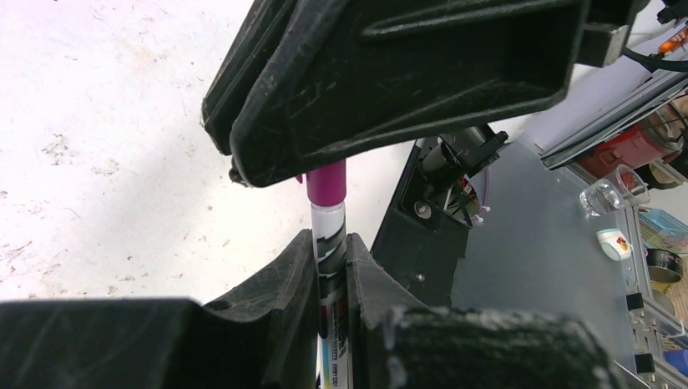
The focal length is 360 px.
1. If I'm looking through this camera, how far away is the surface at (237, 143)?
Maybe 0.070 m.
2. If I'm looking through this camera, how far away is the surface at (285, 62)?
Maybe 0.067 m.
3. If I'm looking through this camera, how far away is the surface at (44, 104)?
Maybe 0.380 m.
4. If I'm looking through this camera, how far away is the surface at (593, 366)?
Maybe 0.031 m.
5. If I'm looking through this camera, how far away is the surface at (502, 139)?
Maybe 0.448 m.
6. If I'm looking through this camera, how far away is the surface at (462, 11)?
Maybe 0.076 m.
